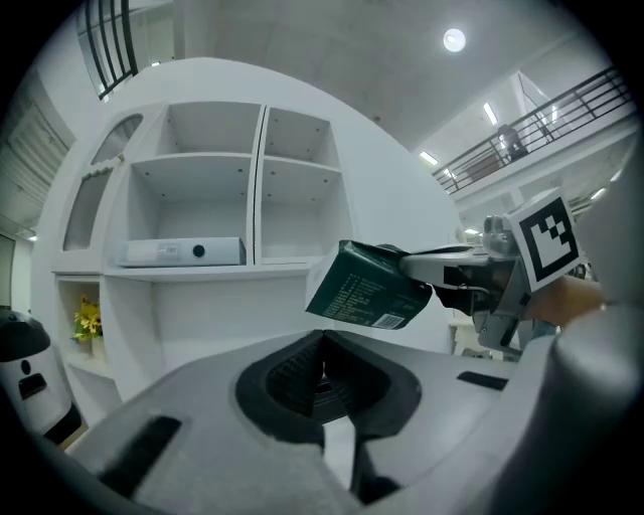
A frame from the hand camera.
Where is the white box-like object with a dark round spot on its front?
It is lying on the left part of the white shelf unit, in a lower open compartment.

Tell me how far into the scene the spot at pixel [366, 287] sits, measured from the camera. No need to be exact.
16 cm.

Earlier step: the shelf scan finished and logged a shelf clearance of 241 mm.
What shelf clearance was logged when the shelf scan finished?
241 mm

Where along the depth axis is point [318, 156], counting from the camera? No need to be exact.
65 cm.

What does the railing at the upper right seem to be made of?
It seems to be made of dark metal.

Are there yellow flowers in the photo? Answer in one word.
Yes

